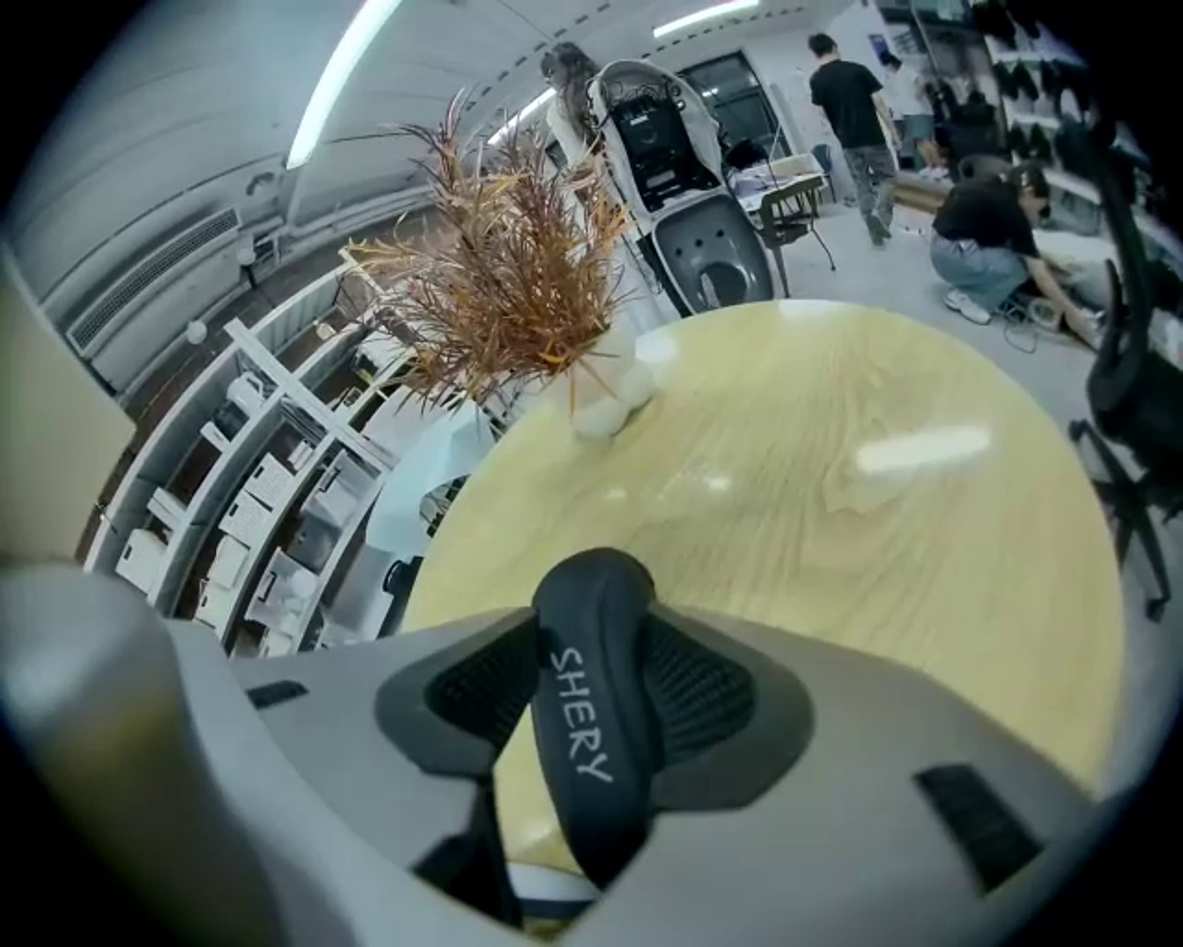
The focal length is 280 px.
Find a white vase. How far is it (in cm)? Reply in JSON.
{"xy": [605, 385], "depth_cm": 22.1}
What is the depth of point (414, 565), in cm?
152.5
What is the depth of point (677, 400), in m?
0.240
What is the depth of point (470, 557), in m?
0.270
